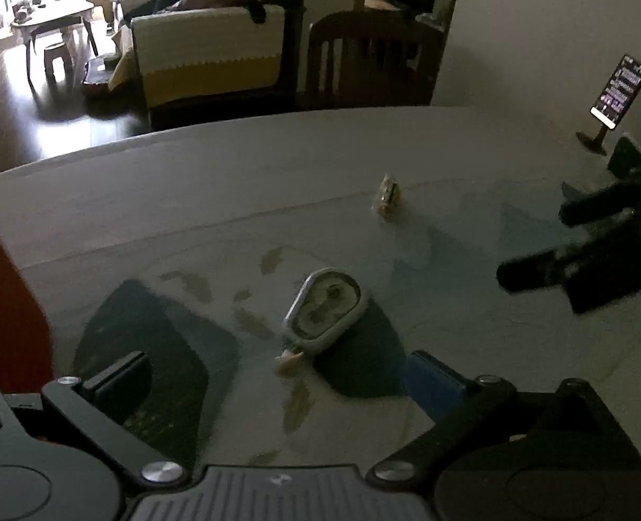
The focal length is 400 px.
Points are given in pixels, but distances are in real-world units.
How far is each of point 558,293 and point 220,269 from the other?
0.34 metres

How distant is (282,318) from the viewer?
303 millimetres

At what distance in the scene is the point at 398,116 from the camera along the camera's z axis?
0.57 meters

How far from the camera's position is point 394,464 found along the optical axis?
64 mm

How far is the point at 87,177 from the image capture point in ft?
1.29

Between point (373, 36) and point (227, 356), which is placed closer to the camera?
point (227, 356)

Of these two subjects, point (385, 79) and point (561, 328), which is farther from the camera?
point (385, 79)

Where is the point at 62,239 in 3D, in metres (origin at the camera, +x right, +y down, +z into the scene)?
(-0.249, -0.021, 0.327)

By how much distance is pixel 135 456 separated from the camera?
0.201ft

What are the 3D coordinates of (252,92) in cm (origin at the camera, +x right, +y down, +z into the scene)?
(-31.9, -82.2, 180.1)

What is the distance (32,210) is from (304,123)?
0.36 m

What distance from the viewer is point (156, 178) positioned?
0.40 m

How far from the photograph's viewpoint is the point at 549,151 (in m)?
0.59

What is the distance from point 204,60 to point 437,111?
1.36 m

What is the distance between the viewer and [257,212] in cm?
38.4

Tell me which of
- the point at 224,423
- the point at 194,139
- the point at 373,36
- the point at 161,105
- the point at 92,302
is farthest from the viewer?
the point at 161,105

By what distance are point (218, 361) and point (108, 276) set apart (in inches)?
5.10

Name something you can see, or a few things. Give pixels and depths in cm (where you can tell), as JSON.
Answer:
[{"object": "red-sided box", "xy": [8, 315], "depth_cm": 19.1}, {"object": "glass-topped bench", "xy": [188, 203]}, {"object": "phone", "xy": [620, 89]}]
